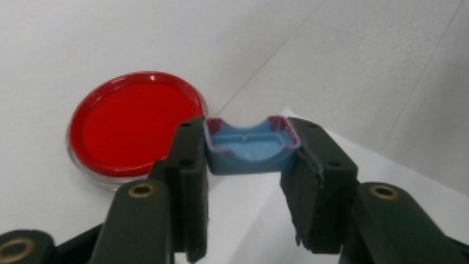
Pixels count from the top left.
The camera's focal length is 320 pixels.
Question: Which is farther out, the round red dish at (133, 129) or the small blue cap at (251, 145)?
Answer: round red dish

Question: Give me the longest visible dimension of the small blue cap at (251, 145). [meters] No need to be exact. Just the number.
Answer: 0.02

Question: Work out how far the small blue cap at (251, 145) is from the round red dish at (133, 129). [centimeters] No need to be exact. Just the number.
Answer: 11

